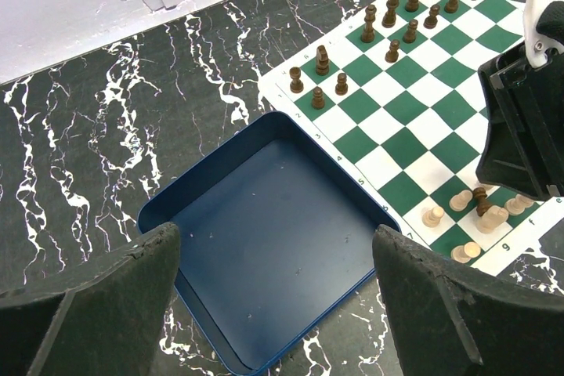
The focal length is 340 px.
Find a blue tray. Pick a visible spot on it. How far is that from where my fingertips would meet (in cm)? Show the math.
Where the fingertips would meet: pixel (275, 231), depth ≈ 14.9 cm
Blue tray: pixel (276, 217), depth ≈ 35.8 cm
Forward = object depth − fingertip depth = 35.8 − 14.9 = 20.9 cm
Right of the fingertips ≈ -0.2 cm
Down from the fingertips ≈ 1.0 cm
Distance = √(forward² + right² + down²) = √(20.9² + (-0.2)² + 1.0²) = 20.9 cm
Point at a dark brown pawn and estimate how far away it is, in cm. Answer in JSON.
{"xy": [431, 19], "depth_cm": 41.5}
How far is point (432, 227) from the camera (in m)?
0.333
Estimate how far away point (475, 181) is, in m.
0.345
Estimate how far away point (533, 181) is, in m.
0.222
